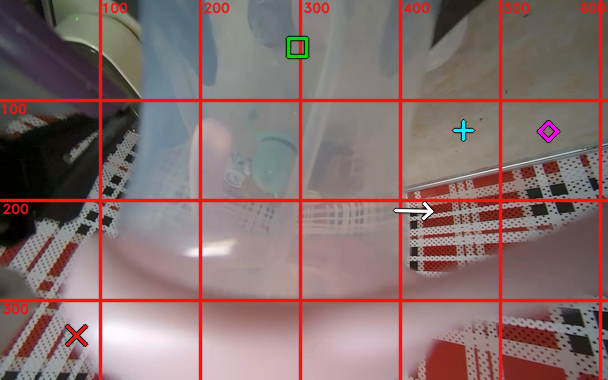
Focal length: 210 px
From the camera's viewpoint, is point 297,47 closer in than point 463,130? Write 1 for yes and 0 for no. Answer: 1
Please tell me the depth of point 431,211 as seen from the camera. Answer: 0.545 metres
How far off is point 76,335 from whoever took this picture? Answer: 0.474 metres
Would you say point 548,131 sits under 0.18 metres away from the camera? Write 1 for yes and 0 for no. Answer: 0
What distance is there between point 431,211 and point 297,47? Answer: 0.494 metres
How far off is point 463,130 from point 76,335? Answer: 0.882 metres
